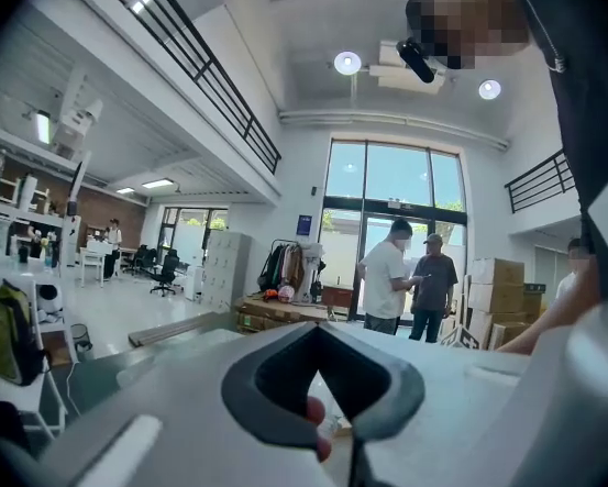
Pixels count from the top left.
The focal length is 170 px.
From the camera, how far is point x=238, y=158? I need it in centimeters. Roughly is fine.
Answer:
Somewhere near 213 cm.
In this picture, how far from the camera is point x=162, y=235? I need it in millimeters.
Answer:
4570 mm, roughly.
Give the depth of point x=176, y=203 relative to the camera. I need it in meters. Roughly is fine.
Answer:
About 4.30 m from the camera.
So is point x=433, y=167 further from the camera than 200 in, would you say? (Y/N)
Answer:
N
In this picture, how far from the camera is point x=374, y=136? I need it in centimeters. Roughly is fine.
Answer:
Point x=374, y=136 sits about 325 cm away.
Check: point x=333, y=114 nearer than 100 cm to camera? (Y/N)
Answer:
N
